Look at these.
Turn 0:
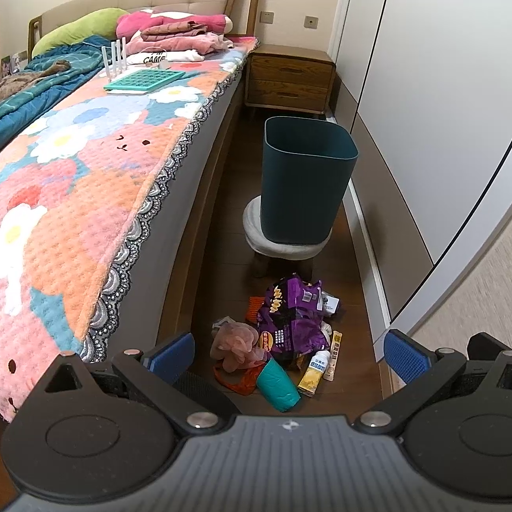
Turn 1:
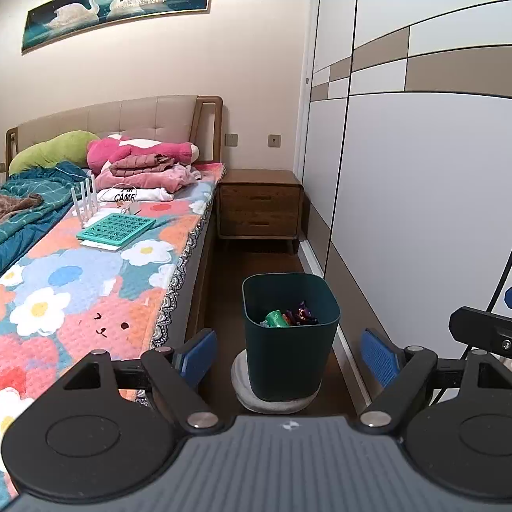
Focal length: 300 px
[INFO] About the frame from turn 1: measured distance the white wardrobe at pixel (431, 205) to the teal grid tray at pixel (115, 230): 88.8 cm.
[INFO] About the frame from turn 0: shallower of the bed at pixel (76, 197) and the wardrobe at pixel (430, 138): The bed.
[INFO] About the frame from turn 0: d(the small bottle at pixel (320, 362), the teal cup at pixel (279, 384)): 12.1 cm.
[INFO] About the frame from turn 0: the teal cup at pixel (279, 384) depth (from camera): 68.2 cm.
